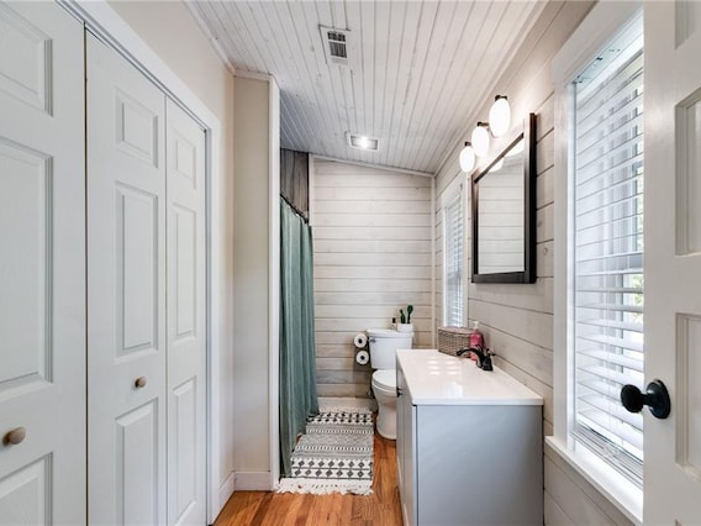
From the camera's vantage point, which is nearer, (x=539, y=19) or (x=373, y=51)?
(x=539, y=19)

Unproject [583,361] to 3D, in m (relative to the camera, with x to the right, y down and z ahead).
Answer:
(0.72, 0.30, 1.09)

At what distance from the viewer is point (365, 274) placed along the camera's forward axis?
3431 mm

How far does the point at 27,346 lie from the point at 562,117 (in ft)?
5.44

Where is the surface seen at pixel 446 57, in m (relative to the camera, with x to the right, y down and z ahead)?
(0.46, -0.97, 1.69)

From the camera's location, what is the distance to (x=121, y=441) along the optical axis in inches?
46.9

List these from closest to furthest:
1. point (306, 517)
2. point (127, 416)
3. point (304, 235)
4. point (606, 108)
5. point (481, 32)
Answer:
1. point (606, 108)
2. point (127, 416)
3. point (481, 32)
4. point (306, 517)
5. point (304, 235)

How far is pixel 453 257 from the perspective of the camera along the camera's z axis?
9.23 ft

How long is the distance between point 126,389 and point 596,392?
4.86 feet

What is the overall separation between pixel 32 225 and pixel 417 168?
298 cm

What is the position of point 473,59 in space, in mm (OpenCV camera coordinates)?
(585, -965, 1686)

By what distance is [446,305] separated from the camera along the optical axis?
299 cm

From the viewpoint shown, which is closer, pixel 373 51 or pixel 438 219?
pixel 373 51

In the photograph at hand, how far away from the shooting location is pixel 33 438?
870 millimetres

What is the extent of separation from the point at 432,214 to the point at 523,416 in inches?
93.2

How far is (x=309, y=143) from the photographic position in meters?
3.12

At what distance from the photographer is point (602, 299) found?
1006 millimetres

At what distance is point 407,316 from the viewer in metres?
3.38

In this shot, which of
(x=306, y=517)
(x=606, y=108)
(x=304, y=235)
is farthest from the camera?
(x=304, y=235)

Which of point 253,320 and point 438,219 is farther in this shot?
point 438,219

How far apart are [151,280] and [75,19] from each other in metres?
0.82

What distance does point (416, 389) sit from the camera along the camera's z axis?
4.68 feet

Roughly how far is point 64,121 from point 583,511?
182 centimetres
